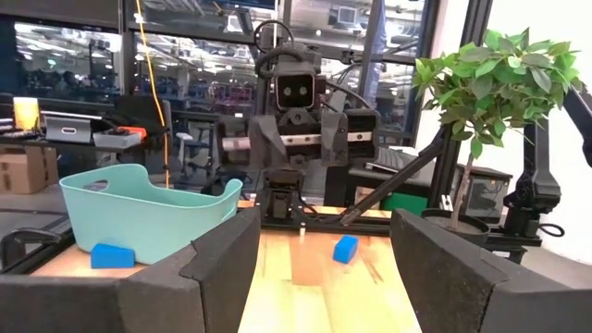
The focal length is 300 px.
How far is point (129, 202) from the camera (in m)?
0.441
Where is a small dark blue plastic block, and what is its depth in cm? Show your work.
Location: (109, 257)
Edges: (91, 256), (134, 256)
Size in the image = 134 − 91 = 43 px
Actual size ≈ 6.3 cm
Depth = focal length × actual size ÷ size in the image = 300 × 6.3 ÷ 43 = 44.0 cm
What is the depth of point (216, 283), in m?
0.067
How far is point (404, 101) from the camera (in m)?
3.484
